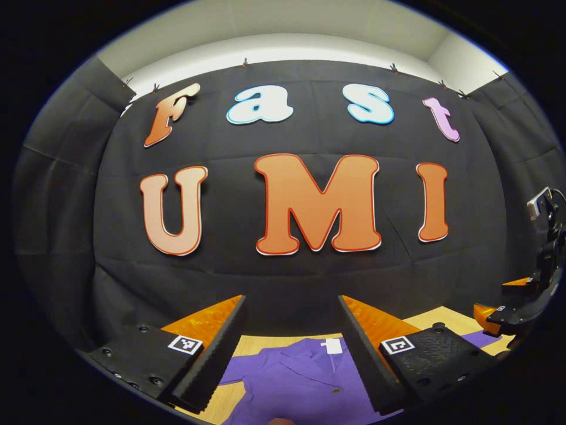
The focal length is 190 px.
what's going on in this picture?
it's a fisheye view of a two-jaw gripper with orange tips over a purple garment on a light wooden table, with letters reading "fast umi" on a black backdrop and another piece of black equipment at the right.
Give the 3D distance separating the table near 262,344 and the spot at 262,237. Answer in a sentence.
The 3D distance between the table near 262,344 and the spot at 262,237 comes to 19.3 in.
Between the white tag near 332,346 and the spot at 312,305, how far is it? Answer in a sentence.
Between the spot at 312,305 and the white tag near 332,346, the distance is 8.4 in.
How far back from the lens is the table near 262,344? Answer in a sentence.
From the lens, the table near 262,344 is about 21.9 in away.
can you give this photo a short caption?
a robot gripper reaches toward a purple shirt in front of a black curtain with big colorful letters.
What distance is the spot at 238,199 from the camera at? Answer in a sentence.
Along the camera's viewing axis, the spot at 238,199 is 22.3 in out.
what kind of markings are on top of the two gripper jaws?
each one has a square black and white marker, like a small coded tag.
